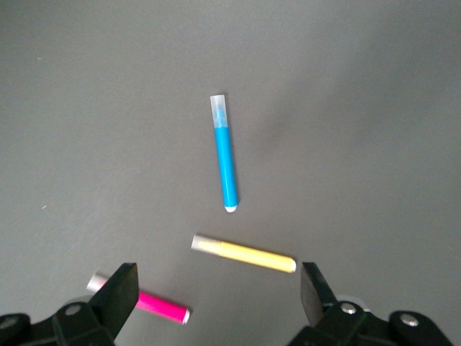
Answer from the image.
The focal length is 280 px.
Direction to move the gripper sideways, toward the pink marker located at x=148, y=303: left.
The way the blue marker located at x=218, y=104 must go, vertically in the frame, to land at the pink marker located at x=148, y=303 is down.
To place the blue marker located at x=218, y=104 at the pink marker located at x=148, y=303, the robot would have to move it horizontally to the left in the image.
